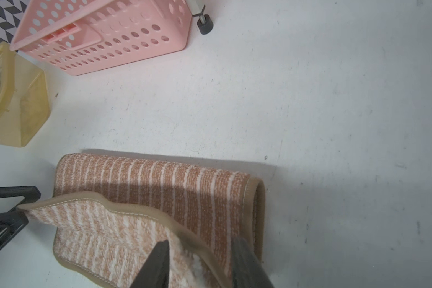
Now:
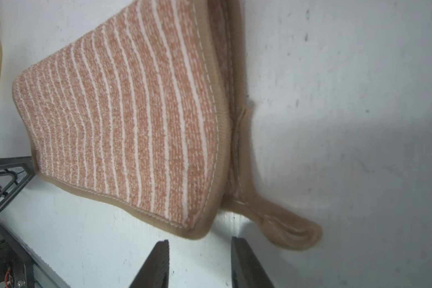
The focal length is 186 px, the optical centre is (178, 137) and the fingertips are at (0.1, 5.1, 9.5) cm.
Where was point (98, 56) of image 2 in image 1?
[151, 183]
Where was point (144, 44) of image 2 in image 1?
[195, 198]
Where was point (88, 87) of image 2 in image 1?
[133, 198]
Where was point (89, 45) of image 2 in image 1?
[147, 172]
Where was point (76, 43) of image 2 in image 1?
[135, 164]
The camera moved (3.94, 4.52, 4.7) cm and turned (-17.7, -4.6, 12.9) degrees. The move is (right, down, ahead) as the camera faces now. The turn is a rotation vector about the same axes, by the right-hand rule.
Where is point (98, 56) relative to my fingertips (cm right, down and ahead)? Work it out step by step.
Match in image 1: (151, 183)
Lens distortion: small, but non-square pixels can throw off triangulation
Depth ~ 12.4 cm
Right of the camera ~ -5.4 cm
Down from the camera ~ -5.0 cm
Offset = (right, down, depth) - fingertips = (-5.4, -5.0, 12.4) - (0.1, 5.1, 9.5) = (-5.5, -10.1, 2.9) cm
Between the fingers? no
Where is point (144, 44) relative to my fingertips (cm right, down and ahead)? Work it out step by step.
Match in image 1: (195, 198)
Lens distortion: small, but non-square pixels can throw off triangulation
Depth ~ 9.9 cm
Right of the camera ~ -1.8 cm
Down from the camera ~ -4.6 cm
Offset = (right, down, depth) - fingertips = (-1.8, -4.6, 9.9) - (0.1, 5.1, 9.5) = (-1.9, -9.7, 0.4) cm
Between the fingers? no
